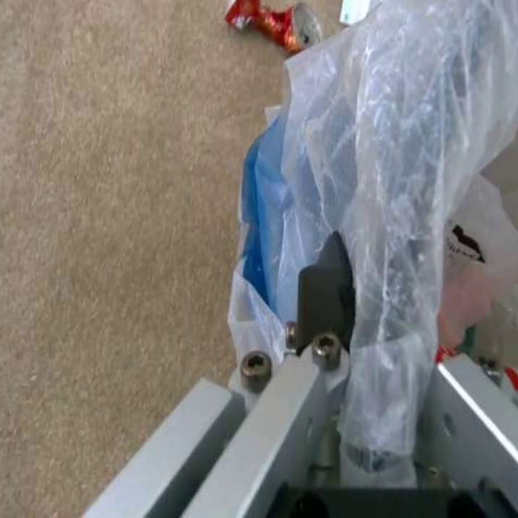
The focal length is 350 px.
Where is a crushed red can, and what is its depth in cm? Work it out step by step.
Location: (295, 29)
Edge pixels: (229, 23), (321, 29)
Span in pixels = √((321 - 229)² + (29 - 23)²) = 92 px
Physical span ≈ 12.2 cm
Distance = focal length × physical span / span in pixels = 350 × 12.2 / 92 = 46.4 cm
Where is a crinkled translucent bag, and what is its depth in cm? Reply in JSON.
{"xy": [403, 105], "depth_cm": 10.2}
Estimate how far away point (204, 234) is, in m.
0.375
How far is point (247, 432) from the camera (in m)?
0.073
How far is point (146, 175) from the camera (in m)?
0.378
